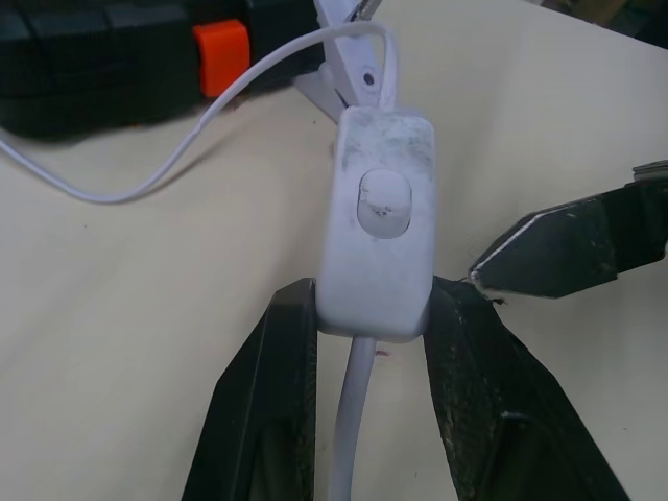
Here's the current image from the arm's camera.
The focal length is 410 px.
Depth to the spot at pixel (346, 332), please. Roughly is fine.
Roughly 87 millimeters.
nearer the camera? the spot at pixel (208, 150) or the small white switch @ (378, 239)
The small white switch @ (378, 239) is closer.
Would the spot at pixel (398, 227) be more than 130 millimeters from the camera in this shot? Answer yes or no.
No
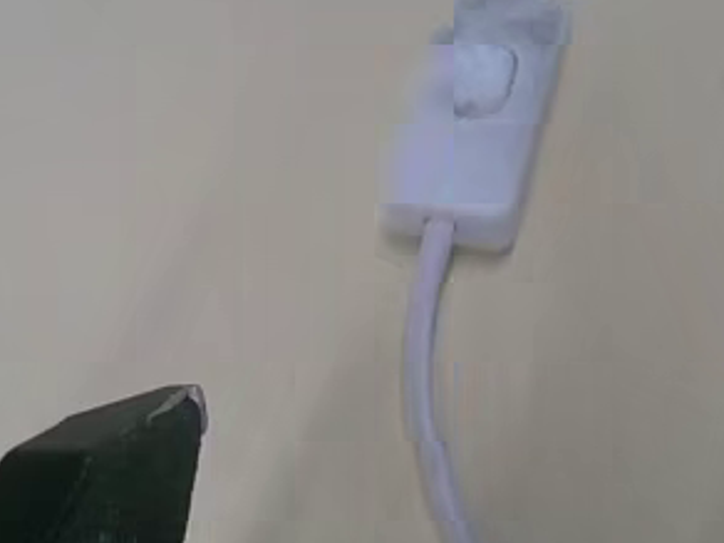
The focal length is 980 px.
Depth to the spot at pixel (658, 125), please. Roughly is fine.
Roughly 198 millimeters.
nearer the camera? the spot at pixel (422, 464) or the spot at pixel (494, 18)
The spot at pixel (422, 464) is closer.
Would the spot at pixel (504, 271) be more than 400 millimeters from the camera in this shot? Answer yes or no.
No
